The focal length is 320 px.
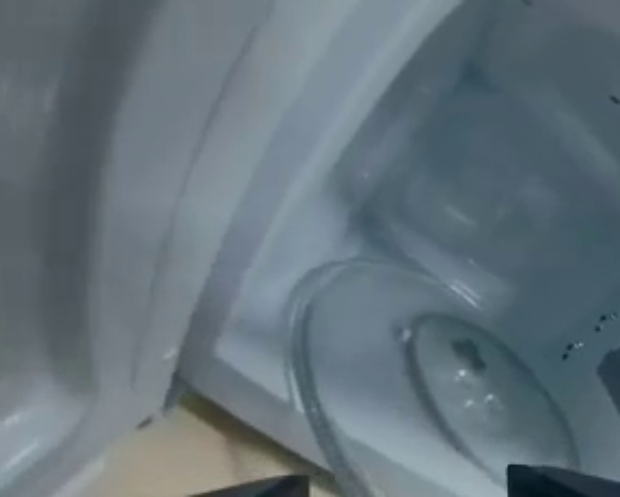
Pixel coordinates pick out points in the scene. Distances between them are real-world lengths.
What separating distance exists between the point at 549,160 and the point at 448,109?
0.352 feet

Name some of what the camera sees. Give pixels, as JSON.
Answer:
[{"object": "clear glass turntable plate", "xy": [426, 420]}]

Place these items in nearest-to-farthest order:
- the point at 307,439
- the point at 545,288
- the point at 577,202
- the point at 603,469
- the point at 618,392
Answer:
the point at 307,439, the point at 603,469, the point at 618,392, the point at 577,202, the point at 545,288

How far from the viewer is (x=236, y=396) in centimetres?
12.5

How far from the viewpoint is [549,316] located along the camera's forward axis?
29.1 centimetres

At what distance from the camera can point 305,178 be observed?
96mm

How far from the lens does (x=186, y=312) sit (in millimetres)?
105

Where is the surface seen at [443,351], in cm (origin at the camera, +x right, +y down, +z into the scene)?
(9.4, 7.3, 21.2)

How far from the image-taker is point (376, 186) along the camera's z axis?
324mm

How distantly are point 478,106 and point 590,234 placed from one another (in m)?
0.171

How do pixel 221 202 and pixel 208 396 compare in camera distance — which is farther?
pixel 208 396

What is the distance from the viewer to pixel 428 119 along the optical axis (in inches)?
11.37

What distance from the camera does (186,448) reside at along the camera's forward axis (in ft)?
0.430

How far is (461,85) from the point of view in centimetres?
26.3

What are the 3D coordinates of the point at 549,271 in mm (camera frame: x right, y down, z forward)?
(247, 16, 279)

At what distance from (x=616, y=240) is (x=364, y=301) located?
274mm

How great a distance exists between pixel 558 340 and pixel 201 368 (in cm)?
36.5

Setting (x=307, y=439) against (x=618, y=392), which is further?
(x=618, y=392)
